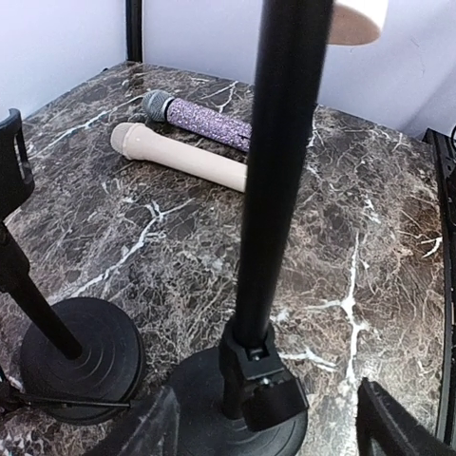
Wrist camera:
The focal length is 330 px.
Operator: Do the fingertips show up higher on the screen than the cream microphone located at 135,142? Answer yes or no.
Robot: no
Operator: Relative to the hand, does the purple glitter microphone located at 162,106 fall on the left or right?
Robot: left
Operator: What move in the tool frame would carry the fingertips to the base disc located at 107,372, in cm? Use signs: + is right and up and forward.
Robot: [-11.7, -9.7, 8.6]
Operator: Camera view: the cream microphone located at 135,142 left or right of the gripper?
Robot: left
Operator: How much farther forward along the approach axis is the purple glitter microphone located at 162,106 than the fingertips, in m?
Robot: 0.415
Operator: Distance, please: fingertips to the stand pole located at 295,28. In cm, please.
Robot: 9.8
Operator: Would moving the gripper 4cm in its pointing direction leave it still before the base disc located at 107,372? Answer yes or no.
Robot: yes
